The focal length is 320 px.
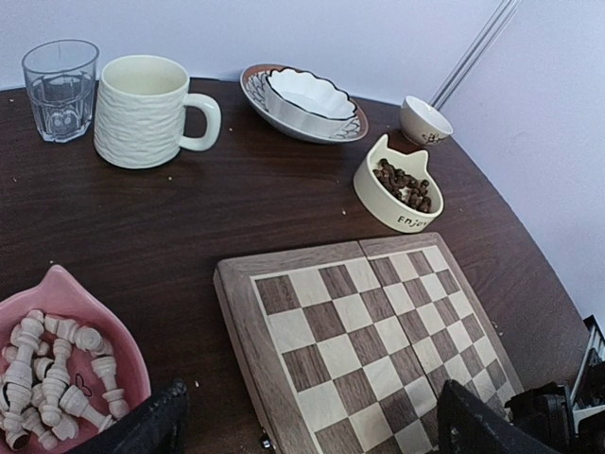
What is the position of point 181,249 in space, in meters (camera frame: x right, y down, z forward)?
(-0.112, 0.011, 0.260)

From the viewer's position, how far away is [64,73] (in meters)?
0.208

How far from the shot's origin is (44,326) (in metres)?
0.153

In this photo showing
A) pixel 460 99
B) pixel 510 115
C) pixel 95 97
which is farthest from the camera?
pixel 460 99

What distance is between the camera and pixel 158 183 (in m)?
0.288

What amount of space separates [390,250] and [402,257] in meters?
0.015

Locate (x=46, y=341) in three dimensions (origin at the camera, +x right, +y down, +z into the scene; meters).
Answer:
(-0.174, 0.069, 0.152)

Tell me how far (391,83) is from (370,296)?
58.8cm

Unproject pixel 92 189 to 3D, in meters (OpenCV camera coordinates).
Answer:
(-0.207, -0.045, 0.251)

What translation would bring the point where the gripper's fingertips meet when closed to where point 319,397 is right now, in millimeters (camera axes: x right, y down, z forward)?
(4, 61, 114)

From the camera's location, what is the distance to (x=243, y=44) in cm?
44.4

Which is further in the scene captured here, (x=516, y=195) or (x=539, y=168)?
(x=516, y=195)

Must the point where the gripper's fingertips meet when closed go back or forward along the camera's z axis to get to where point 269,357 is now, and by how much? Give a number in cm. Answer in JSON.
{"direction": "forward", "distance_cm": 11.8}

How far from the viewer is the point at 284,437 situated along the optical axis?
0.591 feet

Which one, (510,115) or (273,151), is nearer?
(273,151)

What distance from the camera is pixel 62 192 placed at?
23.4 centimetres

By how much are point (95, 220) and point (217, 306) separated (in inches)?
5.29

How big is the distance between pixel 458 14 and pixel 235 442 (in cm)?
85.2

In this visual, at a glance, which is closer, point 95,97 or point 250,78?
point 95,97

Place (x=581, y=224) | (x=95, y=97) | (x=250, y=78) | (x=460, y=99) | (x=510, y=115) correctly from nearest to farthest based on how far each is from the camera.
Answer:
(x=95, y=97)
(x=250, y=78)
(x=581, y=224)
(x=510, y=115)
(x=460, y=99)

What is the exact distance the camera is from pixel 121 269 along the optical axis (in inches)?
8.84

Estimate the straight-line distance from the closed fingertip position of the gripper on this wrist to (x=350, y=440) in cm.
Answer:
13.9

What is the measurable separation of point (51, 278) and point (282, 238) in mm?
211

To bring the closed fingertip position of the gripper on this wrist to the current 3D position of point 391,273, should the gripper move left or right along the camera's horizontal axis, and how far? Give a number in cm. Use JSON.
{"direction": "right", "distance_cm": 7.9}

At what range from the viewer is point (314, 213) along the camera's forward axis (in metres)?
0.355

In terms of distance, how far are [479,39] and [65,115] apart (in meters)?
0.894

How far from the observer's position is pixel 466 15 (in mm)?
571
